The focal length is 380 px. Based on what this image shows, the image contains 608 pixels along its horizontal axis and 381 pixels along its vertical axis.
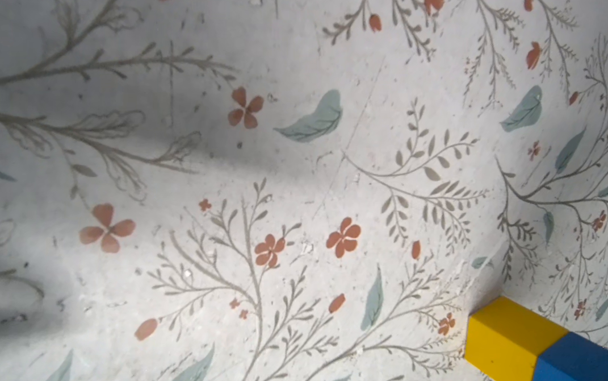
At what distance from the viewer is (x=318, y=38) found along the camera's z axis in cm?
13.2

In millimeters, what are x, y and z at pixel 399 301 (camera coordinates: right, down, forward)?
(46, 52, 194)

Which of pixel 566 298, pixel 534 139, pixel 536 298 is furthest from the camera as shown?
pixel 566 298

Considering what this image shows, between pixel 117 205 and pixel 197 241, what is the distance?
0.03 meters

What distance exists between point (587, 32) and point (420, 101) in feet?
0.41

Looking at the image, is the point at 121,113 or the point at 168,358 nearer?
the point at 121,113

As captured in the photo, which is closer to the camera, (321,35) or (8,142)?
(8,142)

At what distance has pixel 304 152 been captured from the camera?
0.14 meters

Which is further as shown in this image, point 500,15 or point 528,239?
point 528,239

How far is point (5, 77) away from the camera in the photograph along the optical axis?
0.09m

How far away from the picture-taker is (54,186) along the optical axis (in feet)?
0.31

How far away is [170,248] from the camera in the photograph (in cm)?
11.9

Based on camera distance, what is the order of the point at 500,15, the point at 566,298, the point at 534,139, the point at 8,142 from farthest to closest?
1. the point at 566,298
2. the point at 534,139
3. the point at 500,15
4. the point at 8,142

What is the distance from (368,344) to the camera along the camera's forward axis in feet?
0.62

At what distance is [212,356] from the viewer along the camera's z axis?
138mm

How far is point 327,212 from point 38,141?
0.10 m

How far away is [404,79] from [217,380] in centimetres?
13.3

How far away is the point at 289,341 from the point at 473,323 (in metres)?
0.13

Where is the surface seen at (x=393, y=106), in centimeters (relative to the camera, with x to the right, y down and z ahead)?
(3.4, -3.1, 15.9)

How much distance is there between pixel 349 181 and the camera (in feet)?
0.51

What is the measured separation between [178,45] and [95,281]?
0.228ft

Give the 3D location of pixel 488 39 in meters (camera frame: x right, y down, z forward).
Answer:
(0.079, -0.061, 0.182)

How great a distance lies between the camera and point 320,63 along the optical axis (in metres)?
0.14
